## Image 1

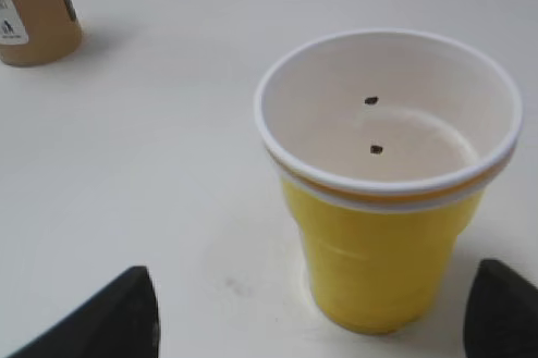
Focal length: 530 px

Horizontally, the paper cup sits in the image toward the right.
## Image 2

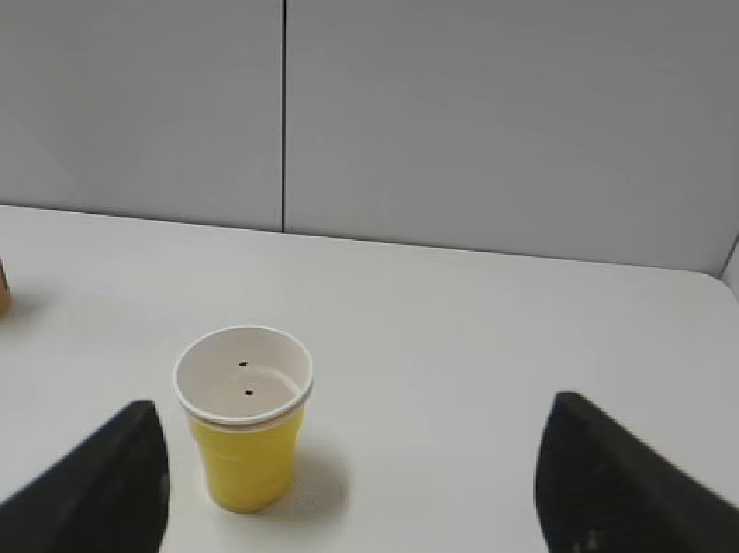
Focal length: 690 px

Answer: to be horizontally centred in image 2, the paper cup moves right.
